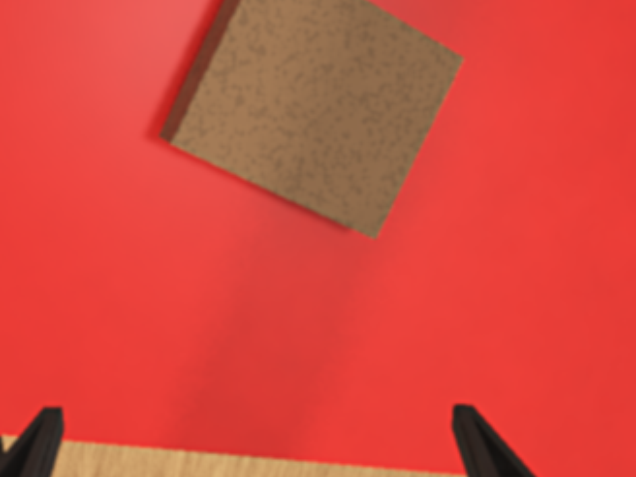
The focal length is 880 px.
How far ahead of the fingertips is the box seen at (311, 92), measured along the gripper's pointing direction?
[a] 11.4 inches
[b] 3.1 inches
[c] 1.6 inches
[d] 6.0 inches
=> [a]
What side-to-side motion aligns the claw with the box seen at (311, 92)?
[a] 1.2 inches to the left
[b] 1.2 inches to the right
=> [b]
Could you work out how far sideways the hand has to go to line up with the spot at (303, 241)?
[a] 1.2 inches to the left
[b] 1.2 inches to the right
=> [b]
